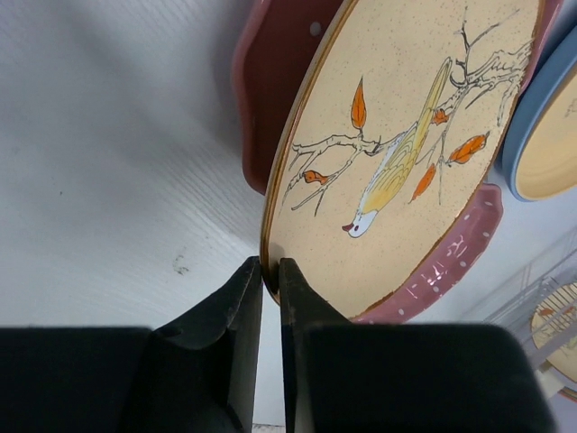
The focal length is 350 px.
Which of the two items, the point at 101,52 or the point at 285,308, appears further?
the point at 101,52

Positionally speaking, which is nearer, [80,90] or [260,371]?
[80,90]

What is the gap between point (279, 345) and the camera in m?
0.341

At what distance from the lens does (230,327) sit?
0.075 m

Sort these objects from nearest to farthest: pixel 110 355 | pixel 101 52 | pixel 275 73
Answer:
1. pixel 110 355
2. pixel 101 52
3. pixel 275 73

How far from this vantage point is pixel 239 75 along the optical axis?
150 mm

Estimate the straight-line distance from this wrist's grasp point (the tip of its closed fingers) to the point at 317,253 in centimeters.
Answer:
3.1

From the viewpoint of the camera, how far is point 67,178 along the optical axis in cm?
14.9

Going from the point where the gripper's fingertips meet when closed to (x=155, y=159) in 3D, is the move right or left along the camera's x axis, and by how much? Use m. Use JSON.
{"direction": "left", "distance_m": 0.055}

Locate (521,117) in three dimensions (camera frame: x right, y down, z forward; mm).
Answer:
(172, -76, 253)

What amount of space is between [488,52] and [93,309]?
0.255 metres

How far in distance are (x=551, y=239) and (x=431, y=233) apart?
428mm

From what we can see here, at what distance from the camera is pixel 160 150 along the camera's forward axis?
16.1 cm

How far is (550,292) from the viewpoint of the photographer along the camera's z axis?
713 millimetres

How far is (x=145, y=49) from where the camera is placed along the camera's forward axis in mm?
133

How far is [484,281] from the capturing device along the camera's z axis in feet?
1.693

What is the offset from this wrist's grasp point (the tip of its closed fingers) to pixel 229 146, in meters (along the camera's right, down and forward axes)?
(-0.022, -0.055, 0.027)

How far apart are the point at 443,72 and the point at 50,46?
0.162m

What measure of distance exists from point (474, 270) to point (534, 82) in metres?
0.284

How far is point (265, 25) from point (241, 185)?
81 mm

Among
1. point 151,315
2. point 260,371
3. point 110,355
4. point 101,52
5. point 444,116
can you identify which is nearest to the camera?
point 110,355

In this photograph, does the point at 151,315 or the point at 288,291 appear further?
the point at 151,315

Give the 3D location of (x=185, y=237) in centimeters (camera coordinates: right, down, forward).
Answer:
(-5.7, 0.9, 20.1)

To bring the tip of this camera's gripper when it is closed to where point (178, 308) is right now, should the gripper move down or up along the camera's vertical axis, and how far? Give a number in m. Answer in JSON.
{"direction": "down", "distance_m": 0.042}

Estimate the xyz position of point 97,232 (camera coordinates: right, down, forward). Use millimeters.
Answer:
(-92, 5, 173)

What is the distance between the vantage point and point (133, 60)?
0.133 m
